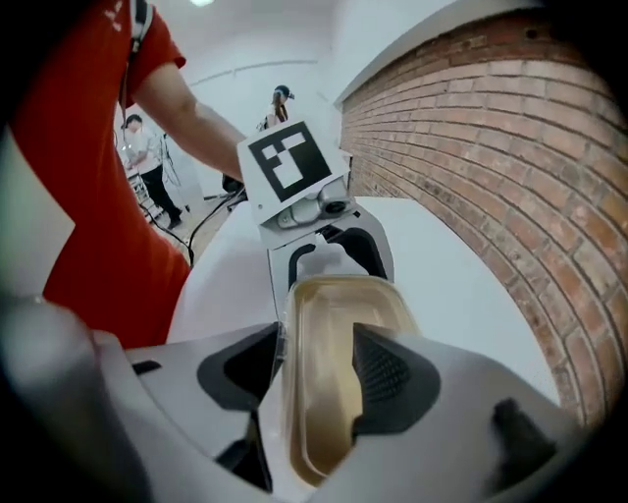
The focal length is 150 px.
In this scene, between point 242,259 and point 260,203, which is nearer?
point 260,203

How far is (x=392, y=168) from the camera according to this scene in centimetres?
76.6

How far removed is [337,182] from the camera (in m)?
0.122

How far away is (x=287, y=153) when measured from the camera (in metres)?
0.102

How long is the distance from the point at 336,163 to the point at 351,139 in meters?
1.882

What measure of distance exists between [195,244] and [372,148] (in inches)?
84.31

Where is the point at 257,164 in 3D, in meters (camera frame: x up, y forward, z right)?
(0.066, 0.098, -0.045)

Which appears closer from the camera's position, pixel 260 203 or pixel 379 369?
pixel 379 369

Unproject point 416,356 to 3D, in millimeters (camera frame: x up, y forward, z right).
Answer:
(-44, 48, 42)

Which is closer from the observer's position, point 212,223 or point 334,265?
point 334,265

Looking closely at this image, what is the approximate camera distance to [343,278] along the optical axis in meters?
0.146

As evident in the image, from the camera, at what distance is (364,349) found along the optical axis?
3.14 inches

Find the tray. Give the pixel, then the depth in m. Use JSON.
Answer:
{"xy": [329, 323], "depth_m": 0.138}

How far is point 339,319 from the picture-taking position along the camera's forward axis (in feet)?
0.457

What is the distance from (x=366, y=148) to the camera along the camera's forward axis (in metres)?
1.103

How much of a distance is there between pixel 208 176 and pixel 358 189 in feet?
9.343

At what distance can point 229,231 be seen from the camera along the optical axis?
0.303 m

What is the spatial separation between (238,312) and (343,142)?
7.714 ft
